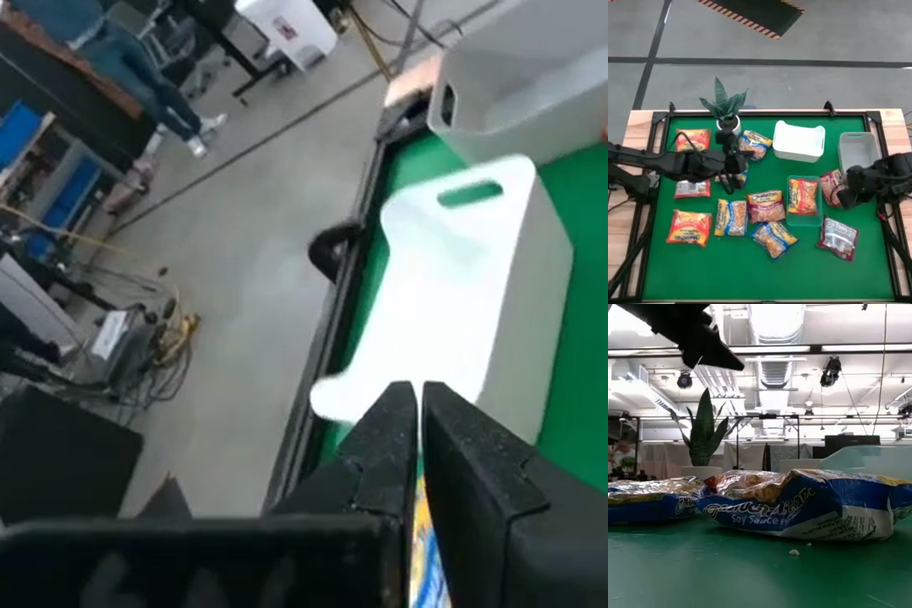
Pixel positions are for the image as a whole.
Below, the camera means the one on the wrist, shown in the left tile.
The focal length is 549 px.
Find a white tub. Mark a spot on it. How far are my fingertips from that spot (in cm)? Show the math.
Where the fingertips would meet: pixel (418, 404), depth: about 11.0 cm
White tub: pixel (456, 305), depth: about 45.8 cm
Ahead = object depth - fingertip depth = 45.8 - 11.0 = 34.8 cm
Right of the fingertips: about 6.4 cm
Down from the fingertips: about -2.3 cm
Distance = sqrt(ahead^2 + right^2 + down^2) = sqrt(34.8^2 + 6.4^2 + (-2.3)^2) = 35.5 cm
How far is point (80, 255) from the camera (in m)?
4.30
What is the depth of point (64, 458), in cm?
229.0
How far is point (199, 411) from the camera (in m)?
2.44
